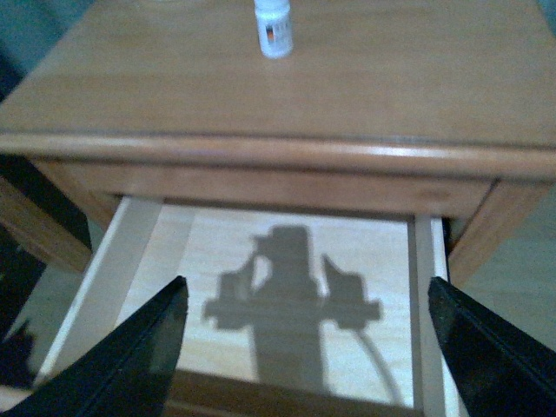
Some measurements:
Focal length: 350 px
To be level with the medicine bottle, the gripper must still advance 10 inches.
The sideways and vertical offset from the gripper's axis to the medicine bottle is 0 inches left and 2 inches up.
